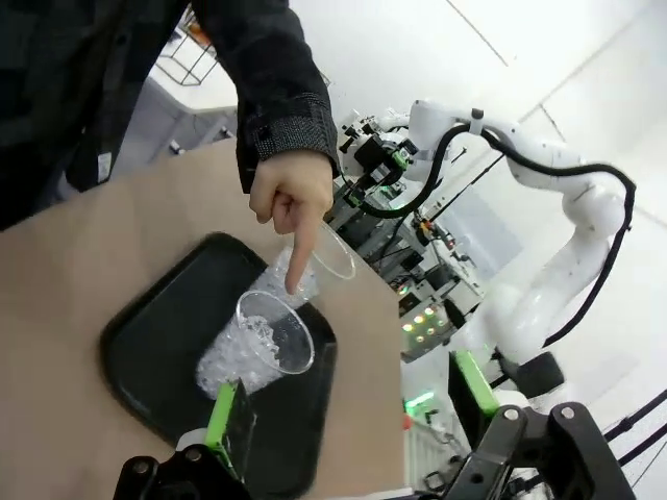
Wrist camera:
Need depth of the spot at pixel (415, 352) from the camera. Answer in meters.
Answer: 3.427
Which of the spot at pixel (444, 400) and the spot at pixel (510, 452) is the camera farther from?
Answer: spot at pixel (444, 400)
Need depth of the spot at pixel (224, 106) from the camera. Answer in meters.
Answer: 0.958
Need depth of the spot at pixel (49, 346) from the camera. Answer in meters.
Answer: 0.252
